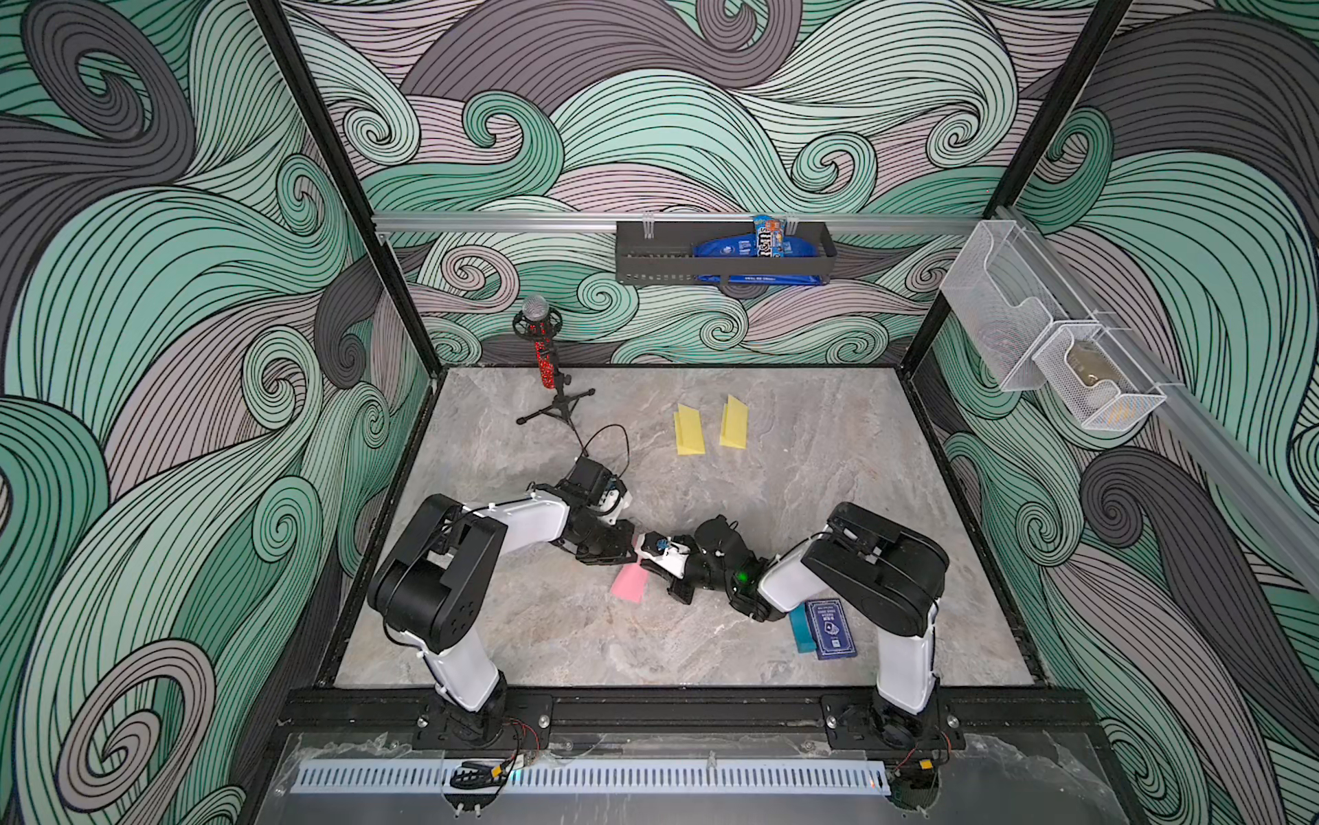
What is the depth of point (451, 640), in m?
0.48
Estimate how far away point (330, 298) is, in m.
0.88
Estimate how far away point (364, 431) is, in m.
0.98
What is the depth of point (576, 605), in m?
0.87
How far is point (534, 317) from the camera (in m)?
0.97
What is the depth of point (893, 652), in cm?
57.5
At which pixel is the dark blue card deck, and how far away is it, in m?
(828, 623), 0.823 m
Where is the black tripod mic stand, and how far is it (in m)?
(543, 323), 0.979 m
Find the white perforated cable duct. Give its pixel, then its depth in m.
(313, 777), 0.705 m
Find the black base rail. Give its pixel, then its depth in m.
(297, 718), 0.760 m
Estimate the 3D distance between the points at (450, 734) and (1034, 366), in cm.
102.5
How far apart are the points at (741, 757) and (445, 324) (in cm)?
104.7
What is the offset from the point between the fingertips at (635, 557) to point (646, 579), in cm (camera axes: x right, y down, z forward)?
2.2, 3.1, -2.8
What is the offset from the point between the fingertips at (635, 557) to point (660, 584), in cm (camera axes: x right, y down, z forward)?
4.6, 3.8, -2.7
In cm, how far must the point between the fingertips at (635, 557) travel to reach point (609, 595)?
8.0
